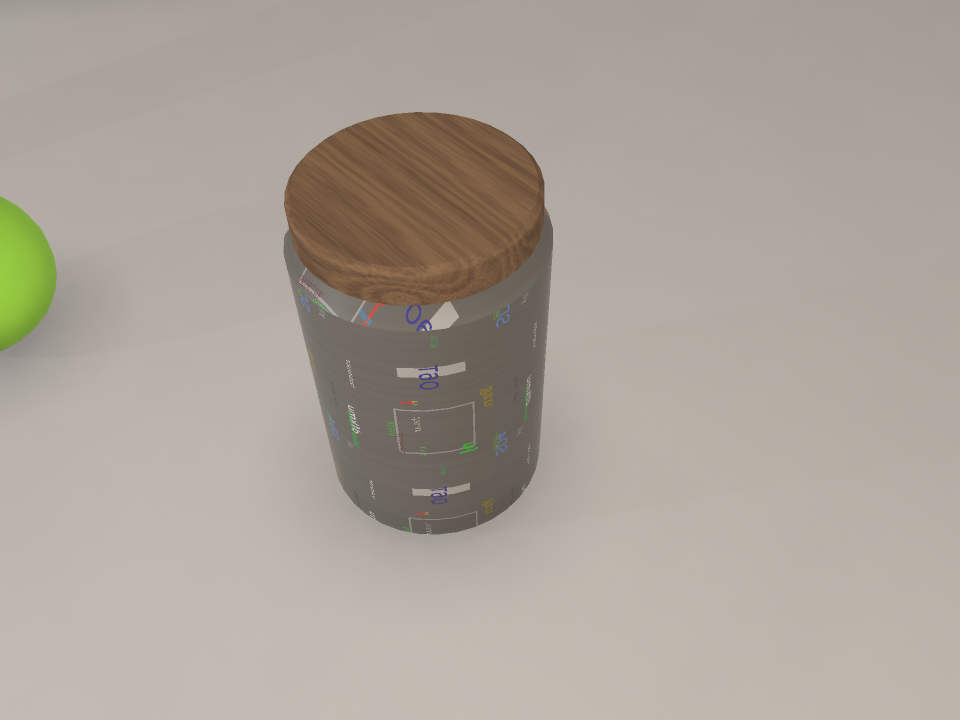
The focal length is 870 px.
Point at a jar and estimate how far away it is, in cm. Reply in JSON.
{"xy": [424, 313], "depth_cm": 25.0}
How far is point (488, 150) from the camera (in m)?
0.273
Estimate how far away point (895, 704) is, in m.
0.298
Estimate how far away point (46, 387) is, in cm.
39.5
